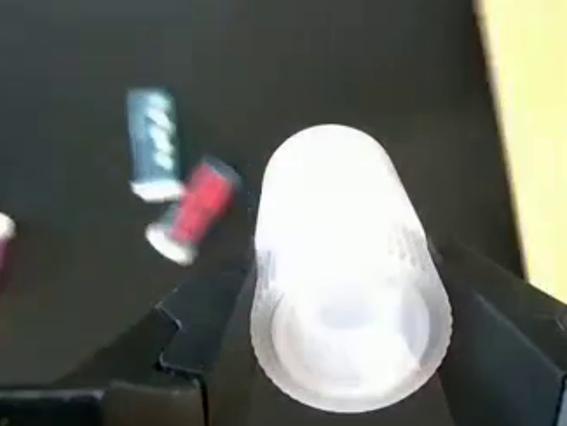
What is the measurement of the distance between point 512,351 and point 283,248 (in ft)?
0.126

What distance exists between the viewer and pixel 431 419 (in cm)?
37.2

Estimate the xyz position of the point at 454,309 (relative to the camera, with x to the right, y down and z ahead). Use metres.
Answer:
(0.026, 0.015, 0.087)

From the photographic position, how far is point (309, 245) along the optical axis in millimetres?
91

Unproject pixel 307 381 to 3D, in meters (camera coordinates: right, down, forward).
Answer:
(0.004, 0.026, 0.091)

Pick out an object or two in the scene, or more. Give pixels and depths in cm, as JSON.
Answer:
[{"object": "white medicine bottle", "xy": [342, 264], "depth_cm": 8.6}]

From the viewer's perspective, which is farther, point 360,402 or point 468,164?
point 468,164

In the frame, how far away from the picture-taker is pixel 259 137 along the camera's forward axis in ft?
1.134

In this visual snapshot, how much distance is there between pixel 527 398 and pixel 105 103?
34.1 cm

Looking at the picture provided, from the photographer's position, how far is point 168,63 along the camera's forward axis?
1.135 ft

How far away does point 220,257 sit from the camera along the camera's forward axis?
0.375 meters

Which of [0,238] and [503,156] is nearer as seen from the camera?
[503,156]

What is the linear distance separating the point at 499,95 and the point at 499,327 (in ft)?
0.722

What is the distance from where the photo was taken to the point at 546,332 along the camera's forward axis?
6.8 centimetres

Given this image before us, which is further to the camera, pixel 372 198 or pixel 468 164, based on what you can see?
pixel 468 164

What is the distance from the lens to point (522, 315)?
72mm

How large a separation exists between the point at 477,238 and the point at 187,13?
21.8 centimetres

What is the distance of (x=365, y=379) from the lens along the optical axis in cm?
9.0
